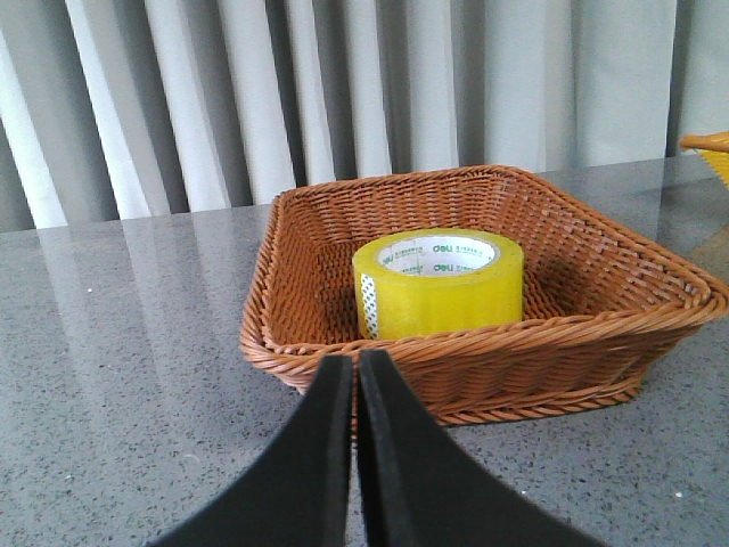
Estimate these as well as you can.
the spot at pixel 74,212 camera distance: 70 cm
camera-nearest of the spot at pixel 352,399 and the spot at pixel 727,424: The spot at pixel 352,399
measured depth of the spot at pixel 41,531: 25 cm
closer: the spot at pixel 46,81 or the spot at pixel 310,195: The spot at pixel 310,195
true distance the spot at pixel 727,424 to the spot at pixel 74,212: 70 cm
